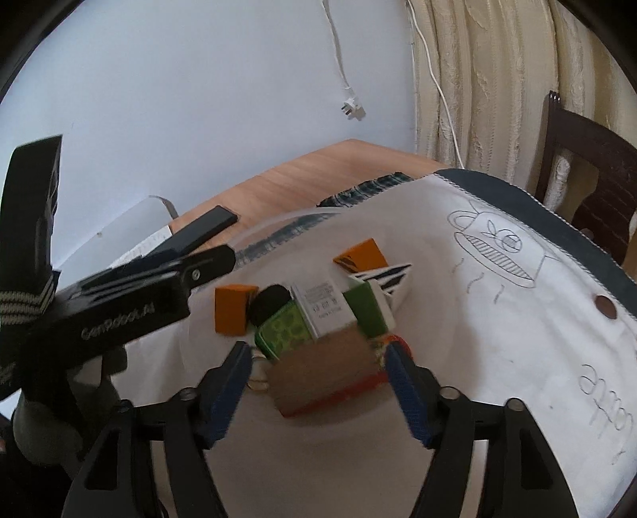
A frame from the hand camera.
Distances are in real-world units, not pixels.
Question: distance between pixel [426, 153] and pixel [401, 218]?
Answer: Approx. 0.508 m

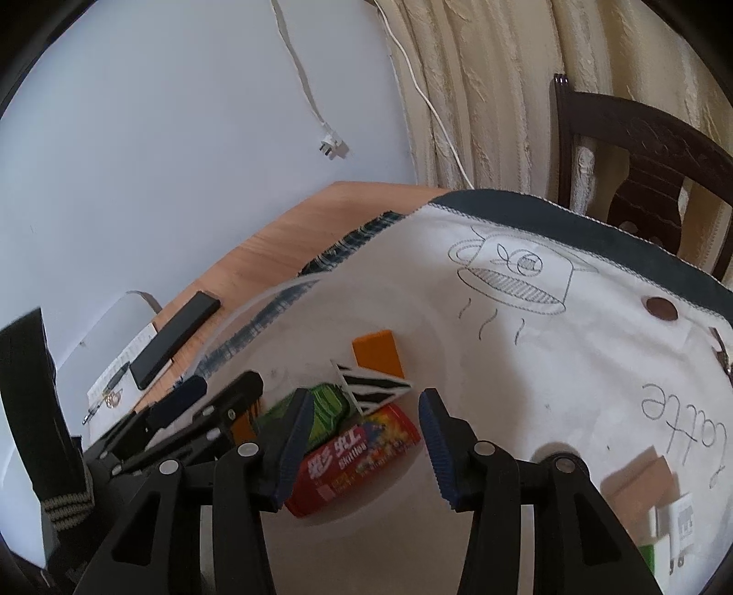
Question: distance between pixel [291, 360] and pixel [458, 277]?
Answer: Approx. 0.175 m

